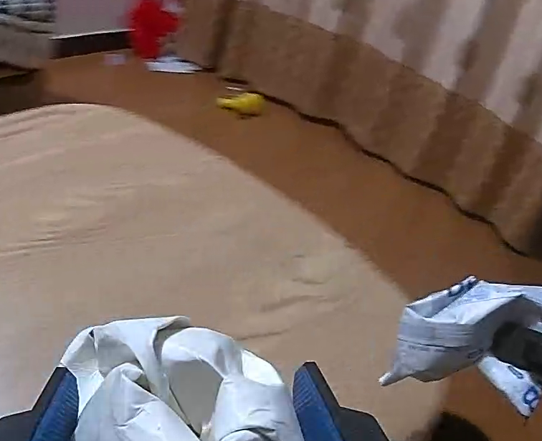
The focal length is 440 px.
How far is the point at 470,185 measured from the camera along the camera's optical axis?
1666 millimetres

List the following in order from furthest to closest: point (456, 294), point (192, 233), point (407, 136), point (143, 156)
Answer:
point (407, 136), point (143, 156), point (192, 233), point (456, 294)

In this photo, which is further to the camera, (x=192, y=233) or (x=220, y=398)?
(x=192, y=233)

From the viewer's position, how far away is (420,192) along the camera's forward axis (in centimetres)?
171.4

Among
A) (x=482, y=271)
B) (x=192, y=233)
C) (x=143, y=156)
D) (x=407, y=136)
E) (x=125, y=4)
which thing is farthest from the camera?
(x=125, y=4)

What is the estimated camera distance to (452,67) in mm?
1544

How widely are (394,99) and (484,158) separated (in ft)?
1.410

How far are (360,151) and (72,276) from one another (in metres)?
1.698

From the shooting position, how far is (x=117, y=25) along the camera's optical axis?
206.6cm

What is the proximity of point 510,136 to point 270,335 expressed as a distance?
1594 millimetres

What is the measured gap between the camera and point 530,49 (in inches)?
53.23

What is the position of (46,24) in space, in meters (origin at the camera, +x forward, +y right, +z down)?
(0.956, -0.549, -0.527)

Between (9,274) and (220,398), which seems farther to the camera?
(9,274)

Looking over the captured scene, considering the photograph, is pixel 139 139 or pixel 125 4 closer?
pixel 139 139

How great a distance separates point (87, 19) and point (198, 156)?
1.885 metres

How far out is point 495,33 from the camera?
140.9cm

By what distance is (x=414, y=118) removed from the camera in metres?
1.701

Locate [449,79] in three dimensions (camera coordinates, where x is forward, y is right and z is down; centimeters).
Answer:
(156.9, 71.2, -54.9)

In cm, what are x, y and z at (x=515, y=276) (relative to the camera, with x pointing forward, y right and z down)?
(146.1, 92.7, 18.2)

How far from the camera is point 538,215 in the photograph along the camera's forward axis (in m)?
1.527

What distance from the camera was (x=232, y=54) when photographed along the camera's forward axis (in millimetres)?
2048

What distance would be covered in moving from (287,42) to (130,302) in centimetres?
182.0
